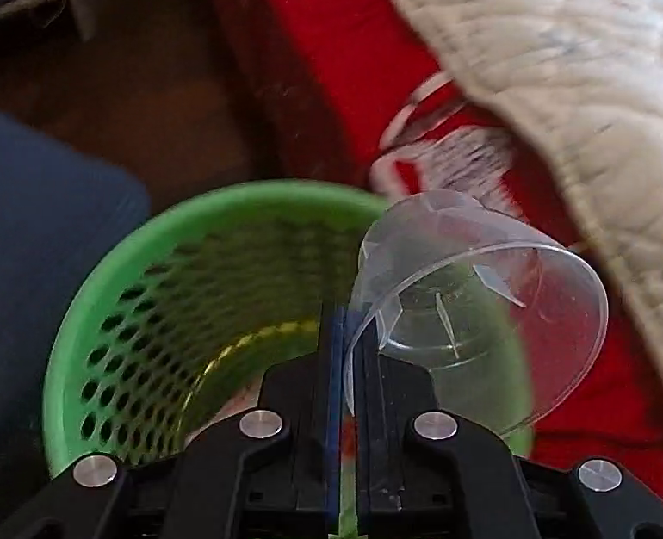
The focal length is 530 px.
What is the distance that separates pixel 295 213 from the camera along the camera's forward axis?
0.329 metres

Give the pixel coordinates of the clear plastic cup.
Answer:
(474, 309)

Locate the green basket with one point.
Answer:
(104, 300)

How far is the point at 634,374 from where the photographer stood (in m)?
0.246

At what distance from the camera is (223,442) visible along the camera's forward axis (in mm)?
79

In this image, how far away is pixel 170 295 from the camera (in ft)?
1.173

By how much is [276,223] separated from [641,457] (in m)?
0.258

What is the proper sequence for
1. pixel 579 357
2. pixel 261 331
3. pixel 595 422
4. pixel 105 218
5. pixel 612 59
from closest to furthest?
pixel 579 357
pixel 595 422
pixel 612 59
pixel 105 218
pixel 261 331

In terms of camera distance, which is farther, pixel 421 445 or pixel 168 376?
pixel 168 376

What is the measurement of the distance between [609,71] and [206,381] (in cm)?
41.1

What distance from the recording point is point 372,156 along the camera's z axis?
383 mm

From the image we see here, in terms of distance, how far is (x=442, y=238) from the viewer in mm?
120

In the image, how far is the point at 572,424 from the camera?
9.90 inches

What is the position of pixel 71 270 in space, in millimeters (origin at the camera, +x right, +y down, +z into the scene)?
(-179, 6, 336)

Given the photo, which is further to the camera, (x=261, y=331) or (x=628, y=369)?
(x=261, y=331)

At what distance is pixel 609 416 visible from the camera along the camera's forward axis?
24.3 cm

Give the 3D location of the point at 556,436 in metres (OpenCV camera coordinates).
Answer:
(0.117, 0.092, 0.254)

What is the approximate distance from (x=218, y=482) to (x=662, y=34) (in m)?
0.398

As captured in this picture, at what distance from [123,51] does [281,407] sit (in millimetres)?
1327
